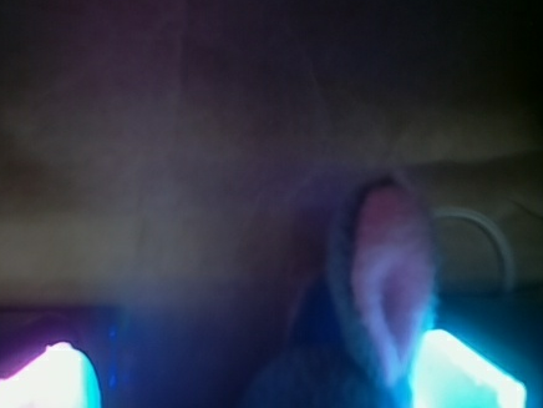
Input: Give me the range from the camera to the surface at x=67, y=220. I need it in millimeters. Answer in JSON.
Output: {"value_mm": 69}
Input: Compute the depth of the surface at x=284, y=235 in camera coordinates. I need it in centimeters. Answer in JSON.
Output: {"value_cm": 7.3}
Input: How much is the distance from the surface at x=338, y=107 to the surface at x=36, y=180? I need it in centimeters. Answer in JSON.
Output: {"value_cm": 5.5}
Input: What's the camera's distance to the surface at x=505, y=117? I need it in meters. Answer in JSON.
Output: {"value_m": 0.077}
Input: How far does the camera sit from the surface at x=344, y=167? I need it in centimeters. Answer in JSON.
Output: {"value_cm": 7.5}
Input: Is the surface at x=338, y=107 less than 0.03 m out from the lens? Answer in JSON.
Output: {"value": false}
